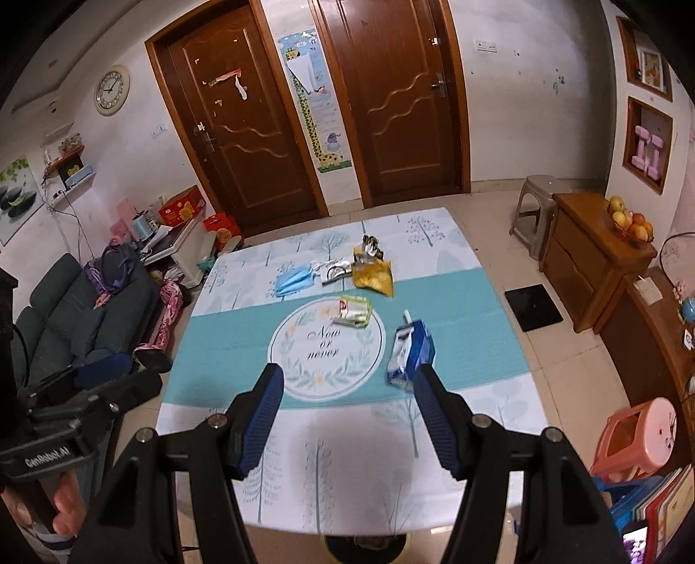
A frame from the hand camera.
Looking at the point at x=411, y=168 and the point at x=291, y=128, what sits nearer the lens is the point at x=291, y=128.
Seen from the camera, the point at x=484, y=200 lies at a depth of 1.80 m.
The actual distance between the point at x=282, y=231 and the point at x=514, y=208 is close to 1.85 m.
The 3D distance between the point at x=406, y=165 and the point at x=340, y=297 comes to 1.88 m.
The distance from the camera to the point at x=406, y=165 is 1.94 m.
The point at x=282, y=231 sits 2.06 m from the camera.
